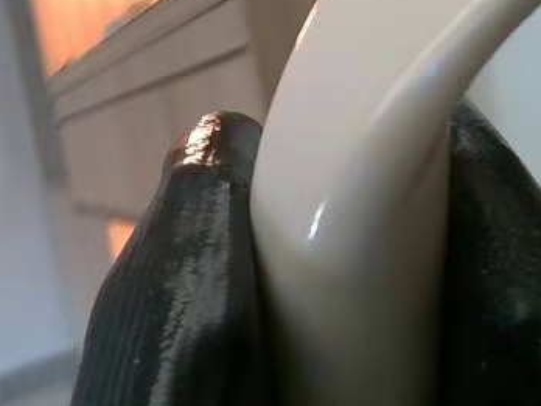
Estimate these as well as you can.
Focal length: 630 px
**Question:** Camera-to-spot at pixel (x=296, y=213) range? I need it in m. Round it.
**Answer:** 0.06

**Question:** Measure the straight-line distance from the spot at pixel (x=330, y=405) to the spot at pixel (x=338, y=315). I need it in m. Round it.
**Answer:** 0.01

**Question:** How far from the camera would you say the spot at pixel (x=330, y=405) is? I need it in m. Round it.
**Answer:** 0.07

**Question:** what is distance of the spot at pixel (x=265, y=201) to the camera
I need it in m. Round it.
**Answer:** 0.06

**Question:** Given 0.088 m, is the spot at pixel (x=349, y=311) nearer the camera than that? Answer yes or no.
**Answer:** yes

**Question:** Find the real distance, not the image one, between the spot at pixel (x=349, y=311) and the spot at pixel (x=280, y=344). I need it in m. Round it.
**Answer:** 0.01

